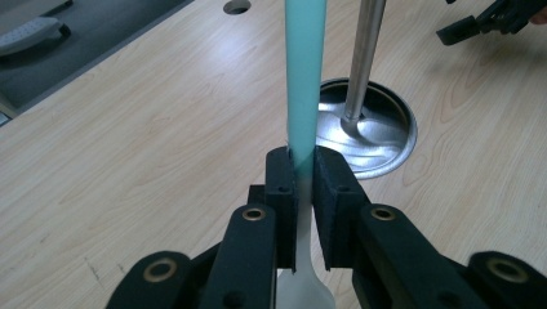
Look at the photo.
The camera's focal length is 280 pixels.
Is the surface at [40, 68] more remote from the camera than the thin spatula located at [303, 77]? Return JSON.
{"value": true}

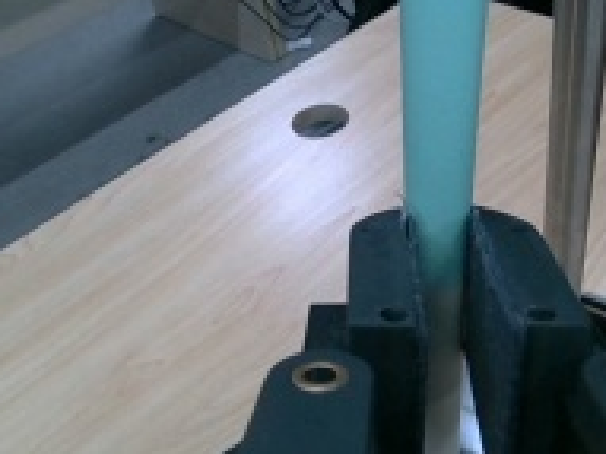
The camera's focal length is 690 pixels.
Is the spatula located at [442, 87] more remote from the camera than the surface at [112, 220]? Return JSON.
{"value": false}

